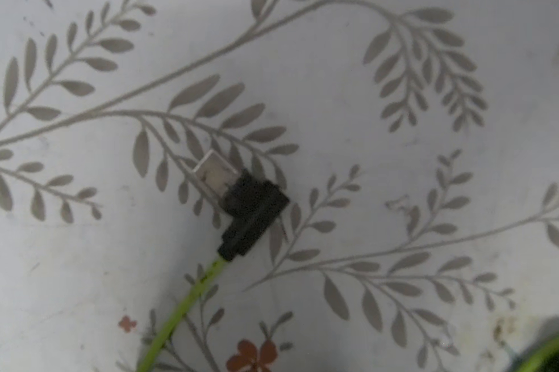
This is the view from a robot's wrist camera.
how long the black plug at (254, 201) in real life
1.8 cm
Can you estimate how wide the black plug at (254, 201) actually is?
1.2 cm
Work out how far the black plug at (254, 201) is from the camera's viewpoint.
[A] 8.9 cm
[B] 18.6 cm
A
